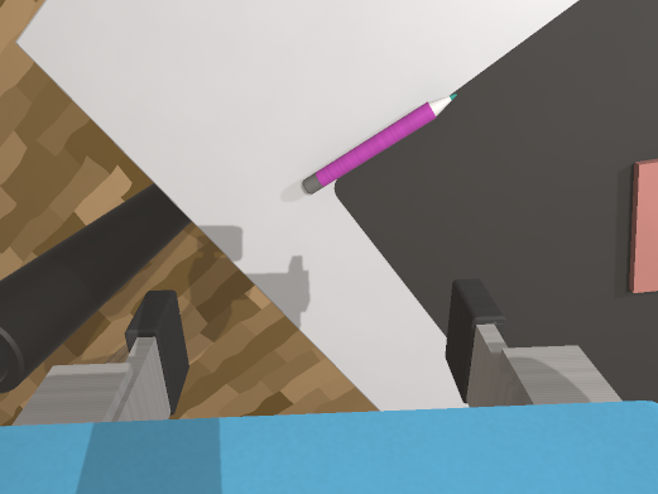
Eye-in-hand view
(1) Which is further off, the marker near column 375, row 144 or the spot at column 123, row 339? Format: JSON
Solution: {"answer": "spot at column 123, row 339"}
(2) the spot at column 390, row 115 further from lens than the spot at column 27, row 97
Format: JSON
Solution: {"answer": false}
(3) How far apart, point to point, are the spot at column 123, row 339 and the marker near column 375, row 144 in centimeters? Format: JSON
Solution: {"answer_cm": 131.4}
